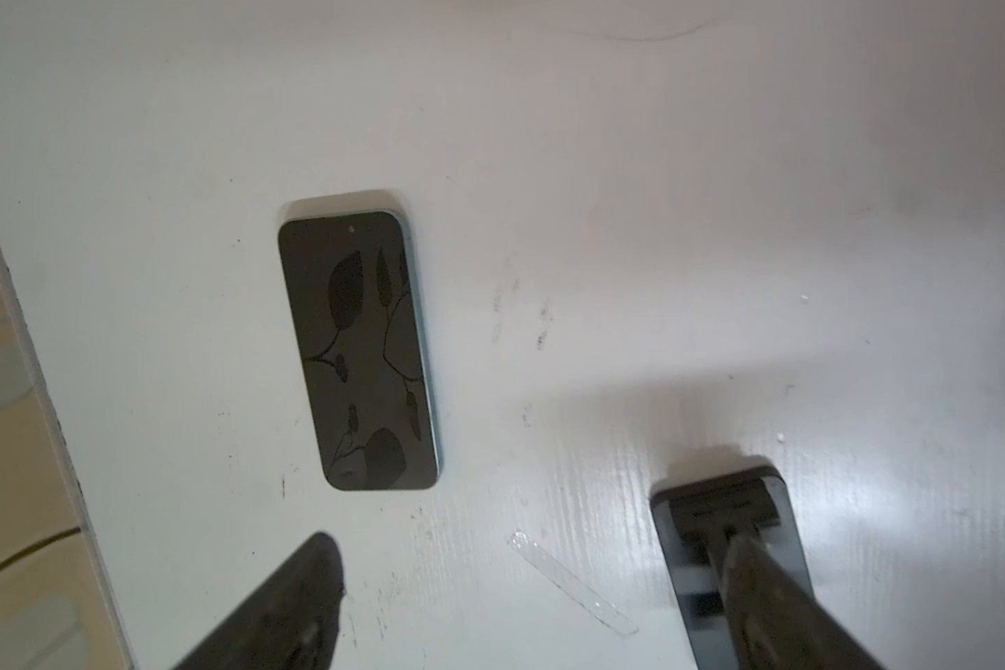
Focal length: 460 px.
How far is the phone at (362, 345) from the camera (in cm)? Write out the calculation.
Real size ≈ 14.5 cm
Edge pixels: (338, 215), (389, 488)
Apparent size = sqrt((389 - 338)^2 + (488 - 215)^2) = 278 px
Depth = focal length * real size / apparent size = 460 * 14.5 / 278 = 24.0 cm
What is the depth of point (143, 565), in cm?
30.8
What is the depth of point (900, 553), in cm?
24.4
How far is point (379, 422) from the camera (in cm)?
25.8
